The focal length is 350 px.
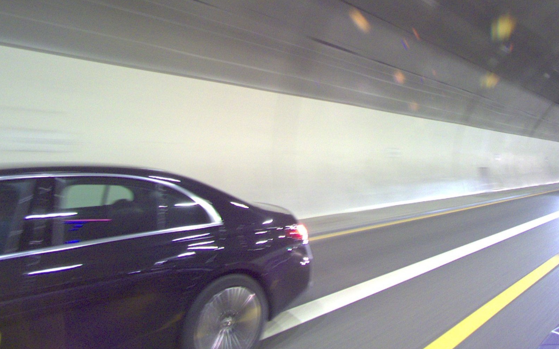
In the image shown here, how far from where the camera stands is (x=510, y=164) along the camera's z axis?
62.9 feet

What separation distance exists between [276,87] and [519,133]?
58.7 ft

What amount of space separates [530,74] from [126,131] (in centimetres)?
1718

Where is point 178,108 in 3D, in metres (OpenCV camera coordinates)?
(-1.97, -1.24, 6.75)

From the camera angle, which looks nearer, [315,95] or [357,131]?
[315,95]

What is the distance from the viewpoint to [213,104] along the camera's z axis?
23.6 ft

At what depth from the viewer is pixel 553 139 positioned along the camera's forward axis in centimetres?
2420

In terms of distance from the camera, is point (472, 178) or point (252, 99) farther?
point (472, 178)

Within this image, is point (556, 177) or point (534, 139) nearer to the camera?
point (534, 139)

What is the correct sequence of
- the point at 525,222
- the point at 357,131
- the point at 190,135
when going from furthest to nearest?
the point at 357,131 > the point at 525,222 > the point at 190,135

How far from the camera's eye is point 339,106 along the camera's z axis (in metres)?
9.58

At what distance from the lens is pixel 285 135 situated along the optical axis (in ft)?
28.2

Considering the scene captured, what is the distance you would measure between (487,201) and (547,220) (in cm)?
399

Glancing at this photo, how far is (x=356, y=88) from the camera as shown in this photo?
9.66 m

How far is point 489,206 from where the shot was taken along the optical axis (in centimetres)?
1160

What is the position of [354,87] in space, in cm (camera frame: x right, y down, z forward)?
(208, -235, 962)

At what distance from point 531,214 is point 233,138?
28.6ft

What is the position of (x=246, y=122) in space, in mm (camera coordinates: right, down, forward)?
(-744, -1138, 7803)

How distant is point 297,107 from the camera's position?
8639mm

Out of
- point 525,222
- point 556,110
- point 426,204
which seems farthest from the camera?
point 556,110

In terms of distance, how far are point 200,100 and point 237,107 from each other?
0.90 meters

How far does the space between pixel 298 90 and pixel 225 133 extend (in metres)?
2.18

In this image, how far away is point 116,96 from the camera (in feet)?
19.7
